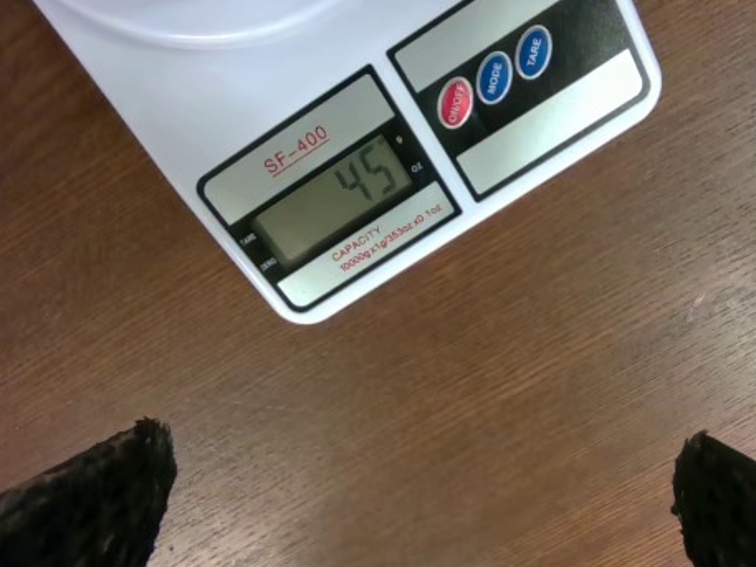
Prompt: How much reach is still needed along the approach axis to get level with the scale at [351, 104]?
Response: Roughly 10.2 cm.

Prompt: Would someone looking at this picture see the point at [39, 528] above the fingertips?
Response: No.

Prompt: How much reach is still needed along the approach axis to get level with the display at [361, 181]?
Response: Roughly 10.0 cm.

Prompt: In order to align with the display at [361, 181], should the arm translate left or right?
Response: Left.

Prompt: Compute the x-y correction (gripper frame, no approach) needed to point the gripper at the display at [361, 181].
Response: Left 2.3 cm, up 2.1 cm.

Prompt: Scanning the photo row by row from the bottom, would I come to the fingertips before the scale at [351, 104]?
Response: Yes.

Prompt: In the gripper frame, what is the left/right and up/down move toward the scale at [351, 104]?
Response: Left 2.5 cm, up 4.5 cm.

